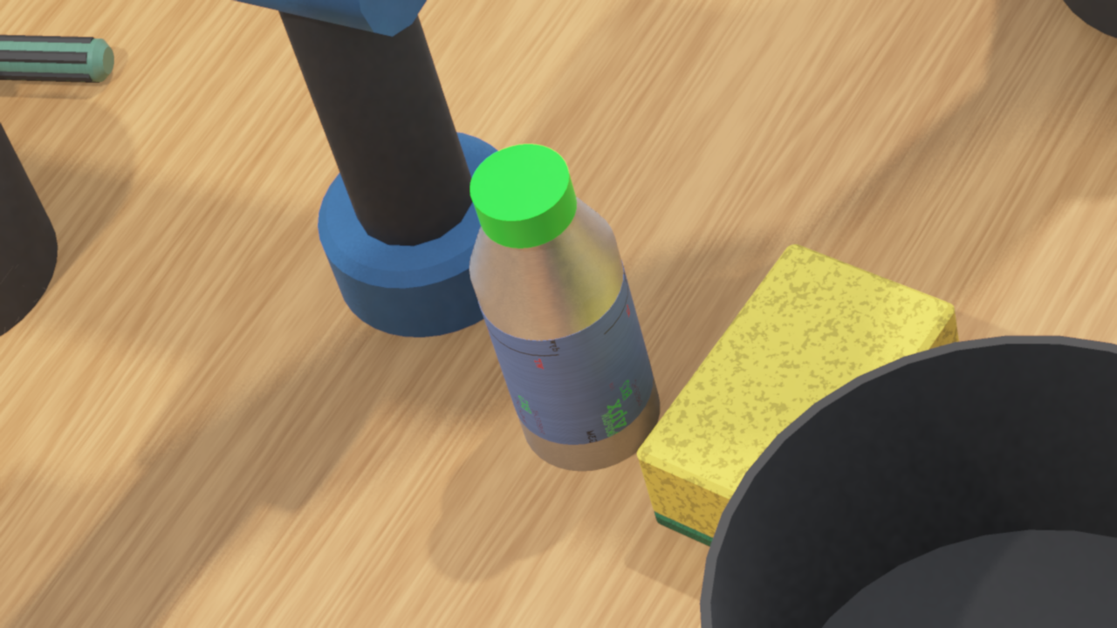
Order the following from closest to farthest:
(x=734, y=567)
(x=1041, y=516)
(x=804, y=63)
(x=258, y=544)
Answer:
(x=734, y=567), (x=1041, y=516), (x=258, y=544), (x=804, y=63)

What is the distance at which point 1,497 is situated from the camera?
3.229 feet

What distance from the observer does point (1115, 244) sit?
960 millimetres

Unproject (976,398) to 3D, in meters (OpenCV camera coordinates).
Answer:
(0.121, 0.024, 0.844)

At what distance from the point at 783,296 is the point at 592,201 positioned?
0.375ft

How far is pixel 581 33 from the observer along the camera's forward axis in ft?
3.50

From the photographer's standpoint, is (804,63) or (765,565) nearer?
(765,565)

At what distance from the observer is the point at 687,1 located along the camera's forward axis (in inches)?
42.01

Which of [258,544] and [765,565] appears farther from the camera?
[258,544]

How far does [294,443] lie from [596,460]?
10.6 centimetres

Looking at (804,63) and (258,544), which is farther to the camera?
(804,63)

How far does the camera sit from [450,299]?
97.3cm

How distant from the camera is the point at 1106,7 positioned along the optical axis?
100.2 centimetres

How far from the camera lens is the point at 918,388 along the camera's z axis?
0.84 meters

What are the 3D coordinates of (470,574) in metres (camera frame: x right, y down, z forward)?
(-0.028, 0.083, 0.928)

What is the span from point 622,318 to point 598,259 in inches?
1.12

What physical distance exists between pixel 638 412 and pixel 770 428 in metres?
0.06

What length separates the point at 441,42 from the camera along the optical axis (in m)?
1.08

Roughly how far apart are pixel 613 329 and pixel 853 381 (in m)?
0.10

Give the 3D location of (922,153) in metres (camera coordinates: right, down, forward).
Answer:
(0.125, -0.055, 1.000)

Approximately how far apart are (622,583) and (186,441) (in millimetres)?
166

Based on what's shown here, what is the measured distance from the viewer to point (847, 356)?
2.967 feet

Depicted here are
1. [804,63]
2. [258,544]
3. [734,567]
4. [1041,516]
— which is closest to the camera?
[734,567]
